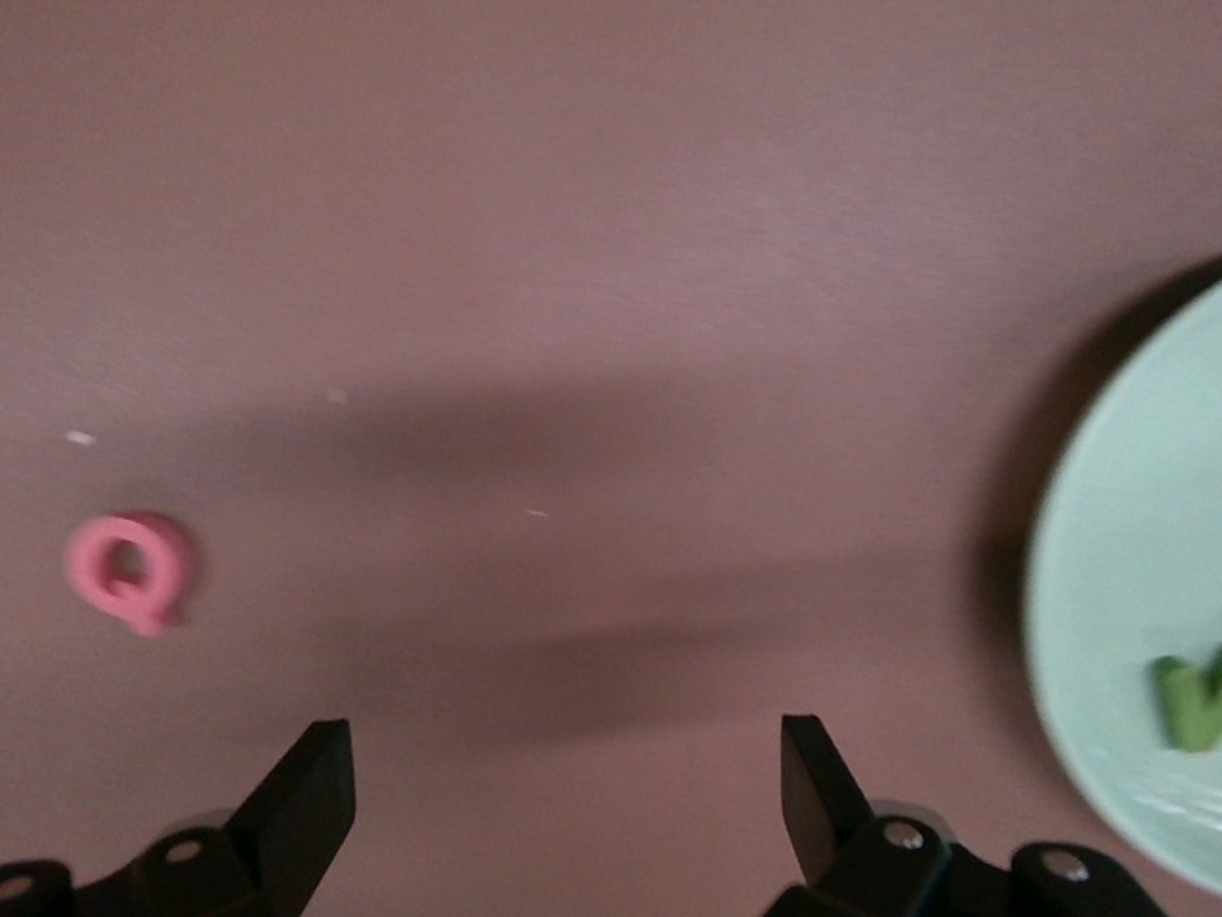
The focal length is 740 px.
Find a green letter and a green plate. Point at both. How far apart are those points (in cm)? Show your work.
Green letter: at (1188, 702), depth ~ 21.7 cm
Green plate: at (1108, 631), depth ~ 22.0 cm
Difference in the image plane ~ 3.0 cm
Depth difference = 22.0 - 21.7 = 0.3 cm
Distance = sqrt(difference in the image plane**2 + depth difference**2) = sqrt(3.0**2 + 0.3**2) = 3.0 cm
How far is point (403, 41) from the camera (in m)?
0.20
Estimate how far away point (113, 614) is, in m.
0.23
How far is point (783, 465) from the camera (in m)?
0.22
